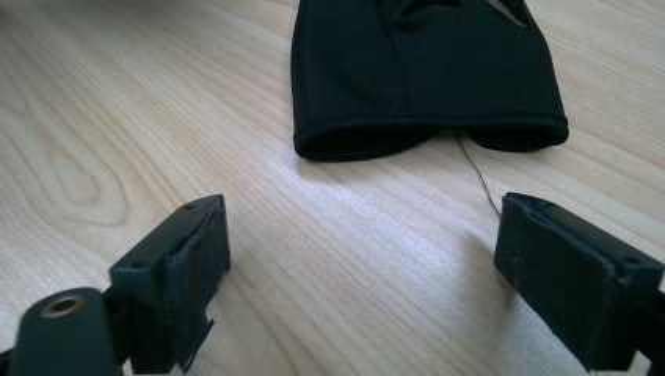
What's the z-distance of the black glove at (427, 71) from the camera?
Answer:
approximately 0.118 m
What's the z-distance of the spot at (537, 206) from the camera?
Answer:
approximately 0.079 m
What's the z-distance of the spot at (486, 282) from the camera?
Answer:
approximately 0.099 m
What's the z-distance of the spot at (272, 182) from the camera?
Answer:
approximately 0.115 m
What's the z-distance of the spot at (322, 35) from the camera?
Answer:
approximately 0.130 m
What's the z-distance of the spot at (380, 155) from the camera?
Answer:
approximately 0.120 m
